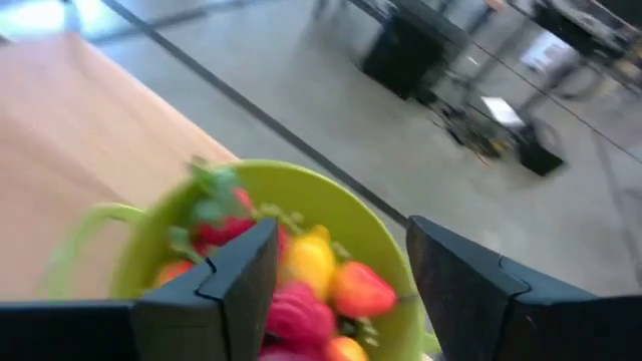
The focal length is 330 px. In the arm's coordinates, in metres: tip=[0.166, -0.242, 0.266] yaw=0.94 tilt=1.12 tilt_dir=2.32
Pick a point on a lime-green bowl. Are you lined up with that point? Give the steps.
Lime-green bowl: pixel (293, 194)
Going straight down, the gripper lands at: (297, 293)
Gap right in the picture ≈ 0.000 m
Gap up in the picture ≈ 0.072 m
Picture right, in the arm's axes = (cos(yaw), sin(yaw)) = (cos(0.94), sin(0.94)) = (0.590, 0.808)
Picture up, in the arm's axes = (-sin(yaw), cos(yaw)) = (-0.808, 0.590)
Move = gap right · picture right + gap up · picture up = 0.000 · (0.590, 0.808) + 0.072 · (-0.808, 0.590) = (-0.058, 0.042) m
Goal = tip + move = (0.166, -0.242) + (-0.058, 0.042) = (0.108, -0.200) m
Length of the move = √((-0.058)² + 0.042²) = 0.072 m
Lined up (within 0.02 m)? 0.072 ≥ 0.02, so no
